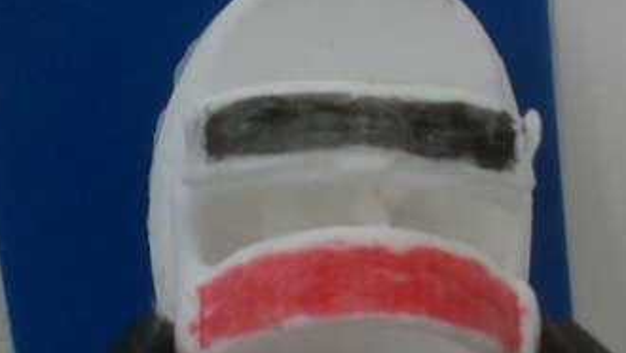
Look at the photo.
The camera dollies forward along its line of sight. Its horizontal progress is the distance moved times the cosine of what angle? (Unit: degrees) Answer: about 79 degrees
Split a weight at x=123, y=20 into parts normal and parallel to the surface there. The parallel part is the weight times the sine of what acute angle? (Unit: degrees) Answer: about 3 degrees
